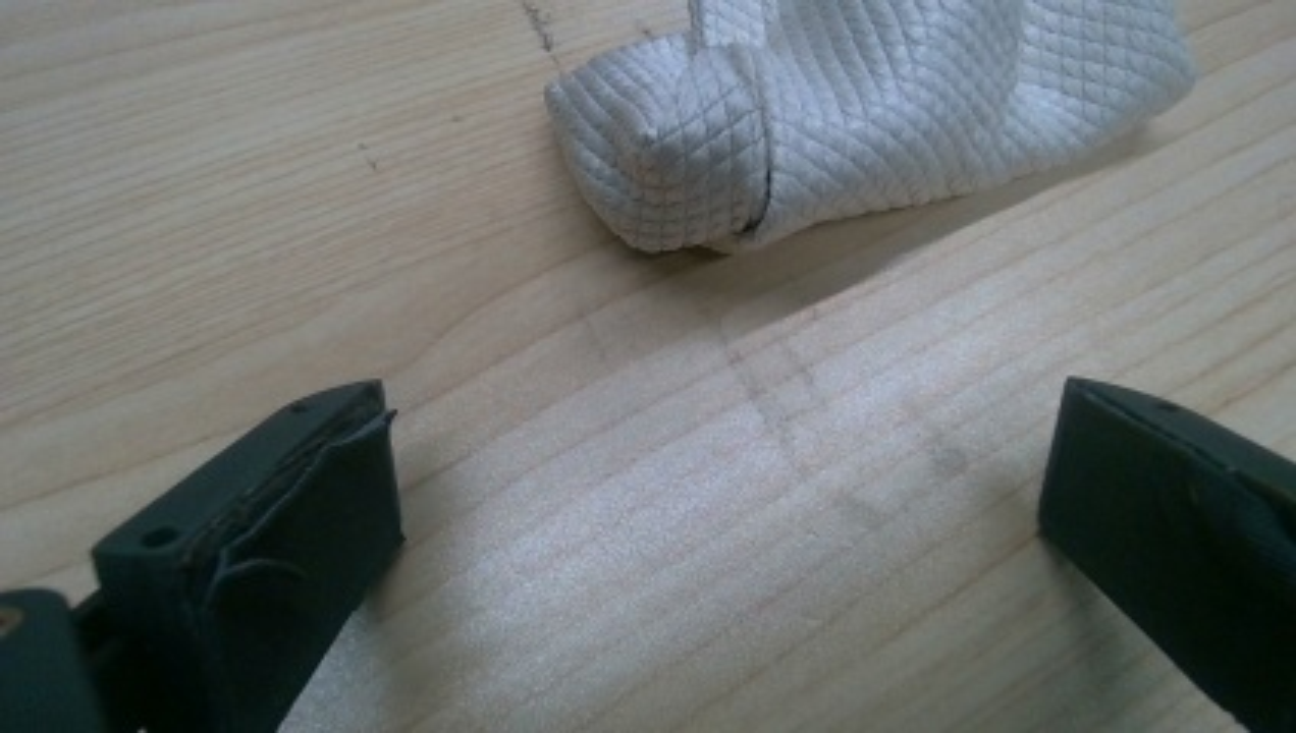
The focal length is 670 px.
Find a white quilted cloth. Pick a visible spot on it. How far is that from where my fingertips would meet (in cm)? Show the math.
Where the fingertips would meet: pixel (705, 410), depth ≈ 11.4 cm
White quilted cloth: pixel (768, 123), depth ≈ 9.7 cm
Forward = object depth - fingertip depth = 9.7 - 11.4 = -1.7 cm
Right of the fingertips ≈ 0.8 cm
Down from the fingertips ≈ -4.3 cm
Straight-line distance = √(forward² + right² + down²) = √((-1.7)² + 0.8² + (-4.3)²) = 4.7 cm
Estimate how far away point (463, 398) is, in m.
0.11
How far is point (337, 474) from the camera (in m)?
0.07
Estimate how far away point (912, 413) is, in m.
0.10
